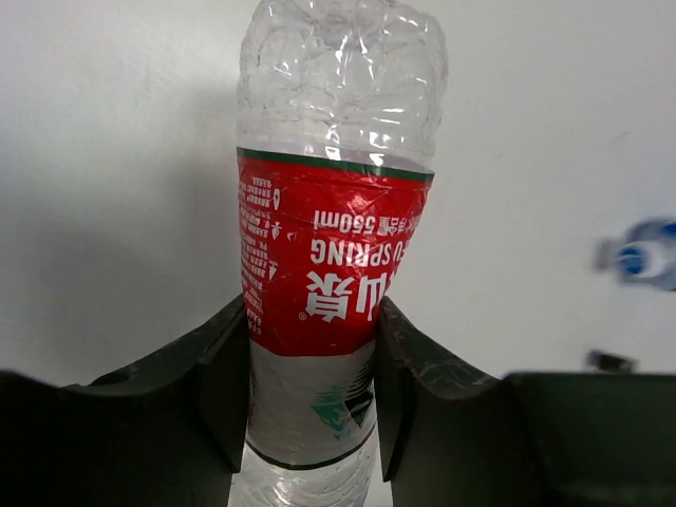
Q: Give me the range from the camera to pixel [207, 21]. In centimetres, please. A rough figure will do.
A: 19 cm
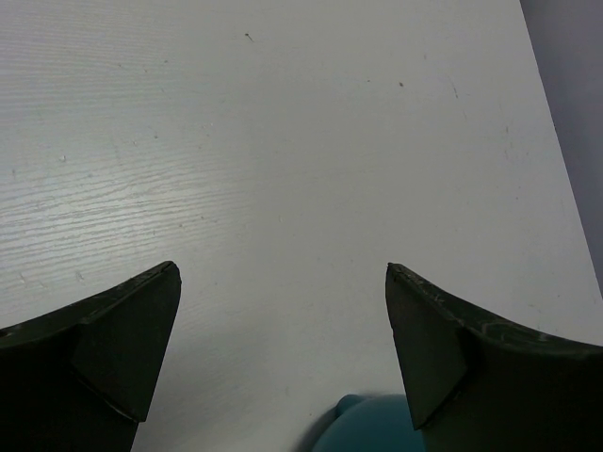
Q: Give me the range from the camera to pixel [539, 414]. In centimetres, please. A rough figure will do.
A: 6 cm
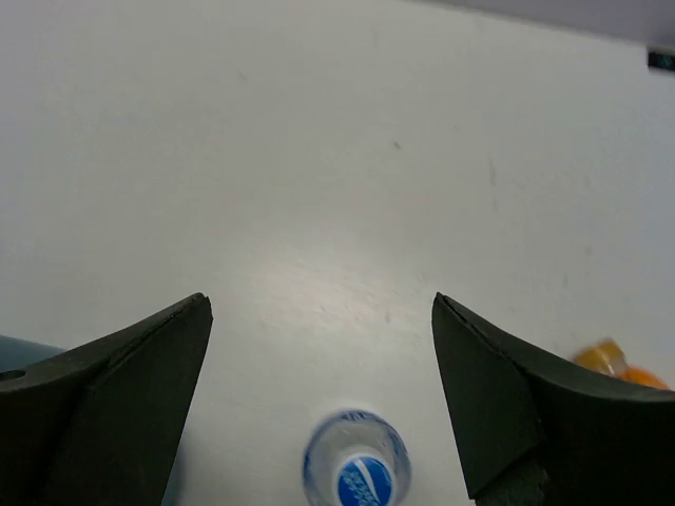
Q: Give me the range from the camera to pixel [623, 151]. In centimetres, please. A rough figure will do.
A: 46 cm
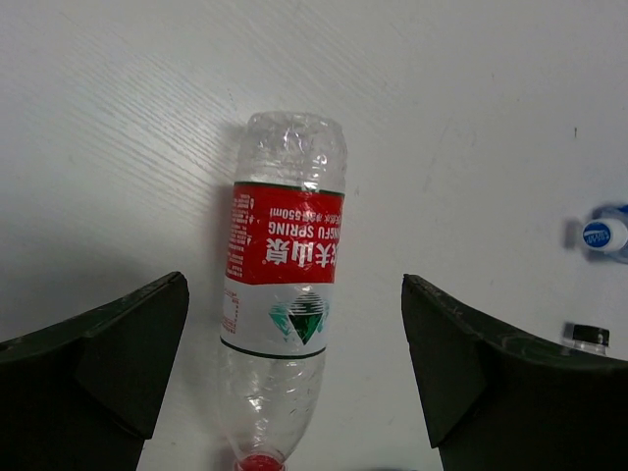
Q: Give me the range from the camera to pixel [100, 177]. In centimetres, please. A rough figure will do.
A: 21 cm
